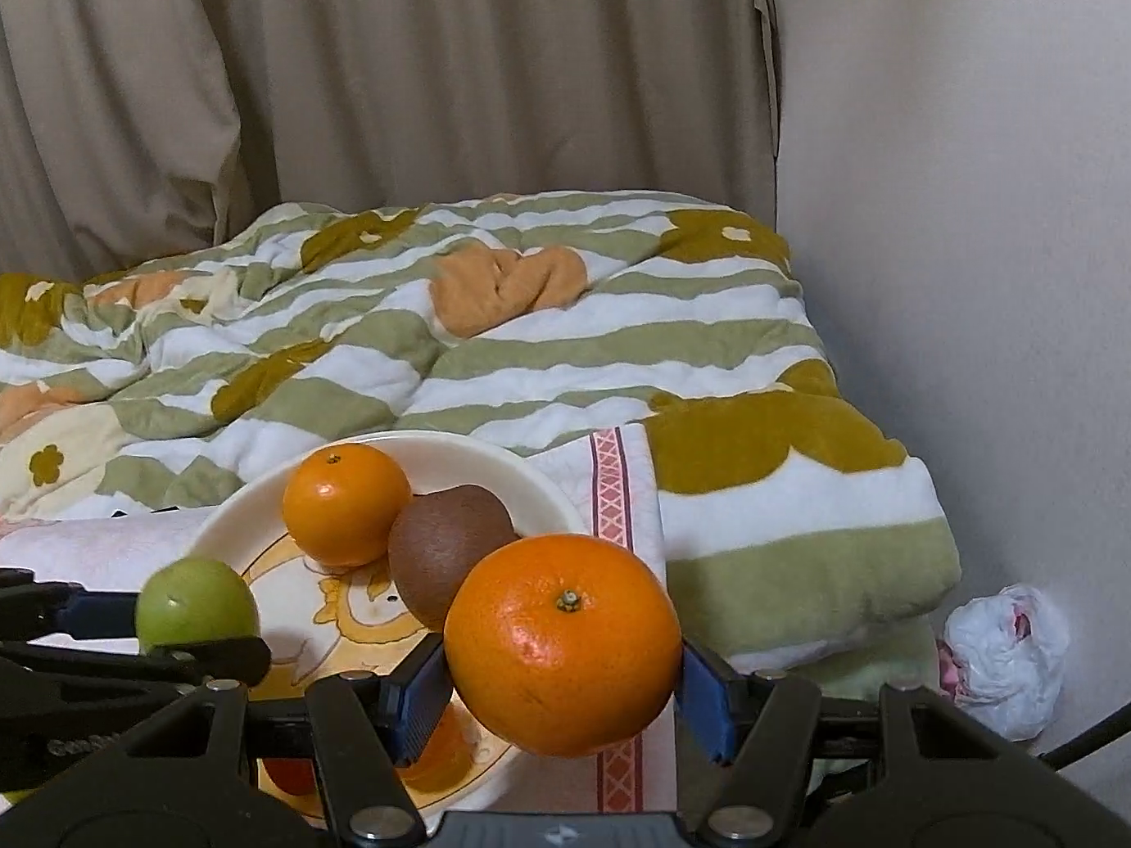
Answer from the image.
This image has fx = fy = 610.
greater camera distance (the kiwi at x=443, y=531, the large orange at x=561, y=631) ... the kiwi
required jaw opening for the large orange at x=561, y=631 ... 4.9 cm
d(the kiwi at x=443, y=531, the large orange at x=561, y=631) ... 12.5 cm
